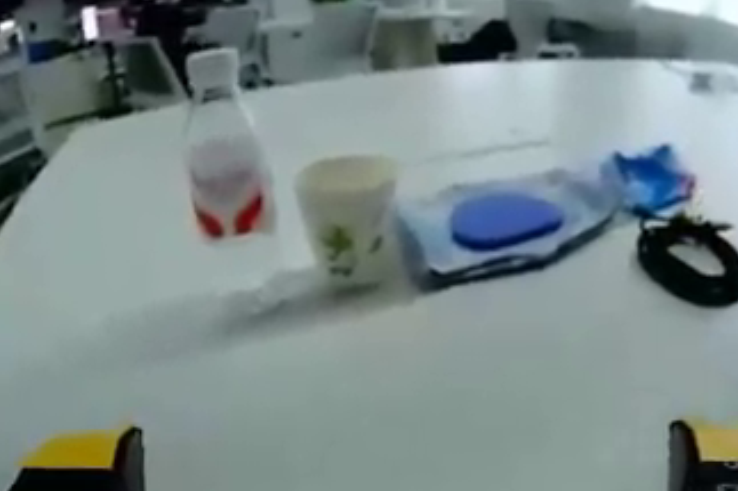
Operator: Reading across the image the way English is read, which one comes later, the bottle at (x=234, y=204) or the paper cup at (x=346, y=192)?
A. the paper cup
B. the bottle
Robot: A
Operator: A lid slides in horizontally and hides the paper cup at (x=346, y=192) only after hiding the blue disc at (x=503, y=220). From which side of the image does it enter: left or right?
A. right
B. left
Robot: A
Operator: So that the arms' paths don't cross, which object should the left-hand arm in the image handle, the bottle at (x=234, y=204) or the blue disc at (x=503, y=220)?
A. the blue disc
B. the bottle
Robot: B
